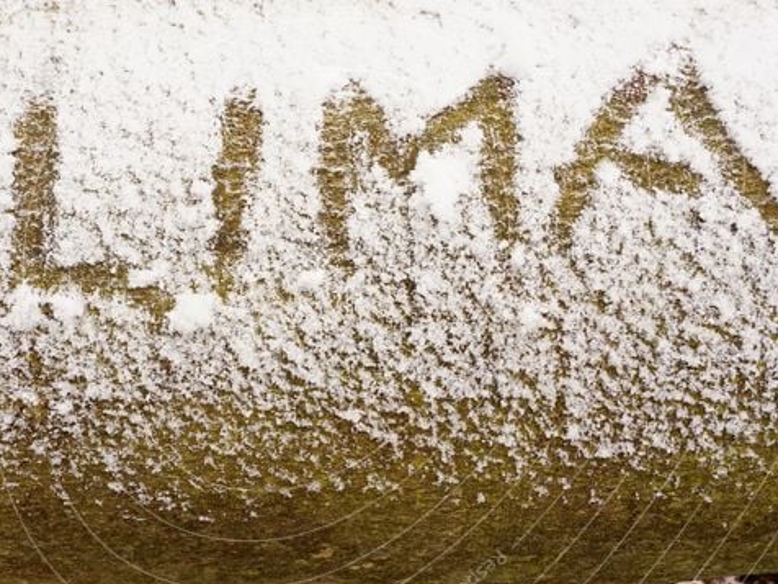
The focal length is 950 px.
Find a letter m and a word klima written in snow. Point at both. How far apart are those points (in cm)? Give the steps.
Letter m: pixel (402, 154), depth ≈ 44.9 cm
Word klima written in snow: pixel (242, 159), depth ≈ 44.7 cm
Gap in the image plane ≈ 7.6 cm
Depth gap = 44.9 - 44.7 = 0.2 cm
Total distance = √(gap in the image plane² + depth gap²) = √(7.6² + 0.2²) = 7.6 cm
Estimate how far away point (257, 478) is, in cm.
44.0
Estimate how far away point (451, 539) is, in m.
0.471
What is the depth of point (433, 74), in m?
0.468
